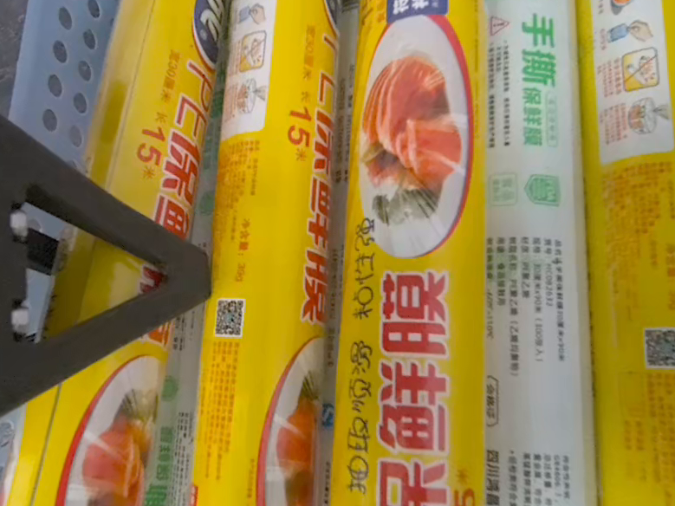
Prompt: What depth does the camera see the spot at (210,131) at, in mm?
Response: about 203 mm

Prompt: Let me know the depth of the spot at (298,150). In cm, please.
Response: about 18.4 cm

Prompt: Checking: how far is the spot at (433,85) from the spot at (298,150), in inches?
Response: about 1.7 in

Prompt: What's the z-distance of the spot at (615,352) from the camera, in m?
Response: about 0.189 m

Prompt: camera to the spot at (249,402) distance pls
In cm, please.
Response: about 16.4 cm

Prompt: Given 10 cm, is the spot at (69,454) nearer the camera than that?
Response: no

